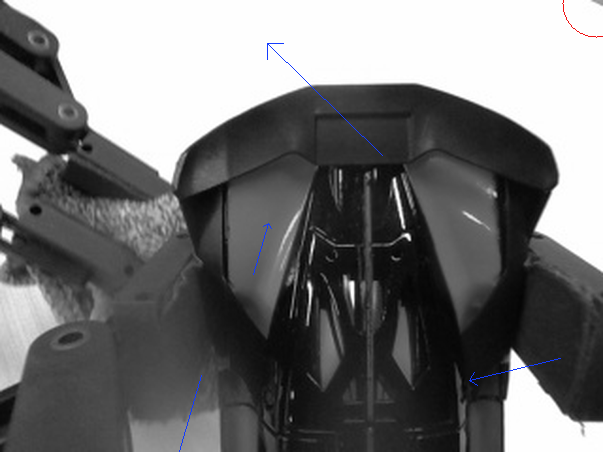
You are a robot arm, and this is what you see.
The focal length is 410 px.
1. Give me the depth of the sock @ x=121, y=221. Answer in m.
0.118m
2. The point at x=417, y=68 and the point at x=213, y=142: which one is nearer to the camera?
The point at x=213, y=142
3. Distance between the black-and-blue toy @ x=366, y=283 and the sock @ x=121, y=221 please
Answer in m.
0.077m
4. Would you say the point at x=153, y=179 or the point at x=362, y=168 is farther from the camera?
The point at x=153, y=179
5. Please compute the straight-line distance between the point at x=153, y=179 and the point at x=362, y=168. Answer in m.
0.075m
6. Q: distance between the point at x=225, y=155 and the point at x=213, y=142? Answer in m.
0.003m
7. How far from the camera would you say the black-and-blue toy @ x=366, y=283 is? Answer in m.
0.075m
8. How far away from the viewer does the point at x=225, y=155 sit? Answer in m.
0.072m
